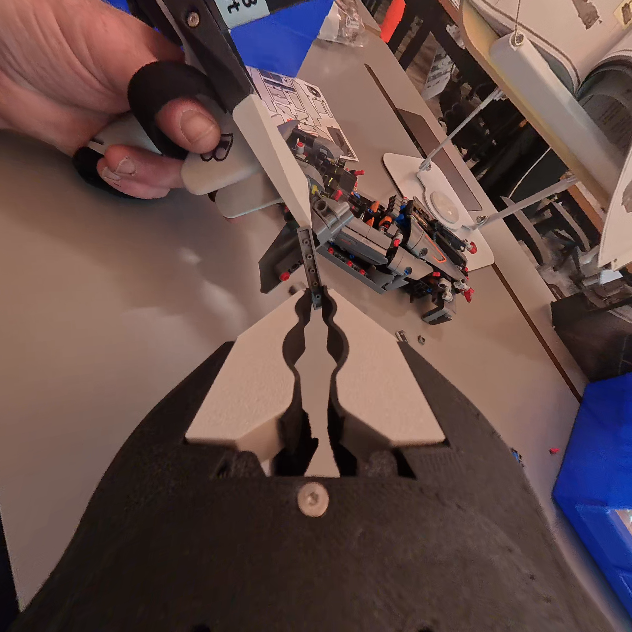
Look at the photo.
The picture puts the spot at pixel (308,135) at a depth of 26.7cm.
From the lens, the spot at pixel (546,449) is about 32.4cm away.
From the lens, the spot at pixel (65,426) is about 13.7cm away.
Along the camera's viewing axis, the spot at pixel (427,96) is 233.1cm out.
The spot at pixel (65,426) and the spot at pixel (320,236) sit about 16.6cm from each other.
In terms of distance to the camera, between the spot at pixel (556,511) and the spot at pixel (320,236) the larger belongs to the spot at pixel (556,511).
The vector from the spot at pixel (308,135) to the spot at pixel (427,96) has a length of 287.8cm.
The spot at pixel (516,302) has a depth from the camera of 44.5cm.
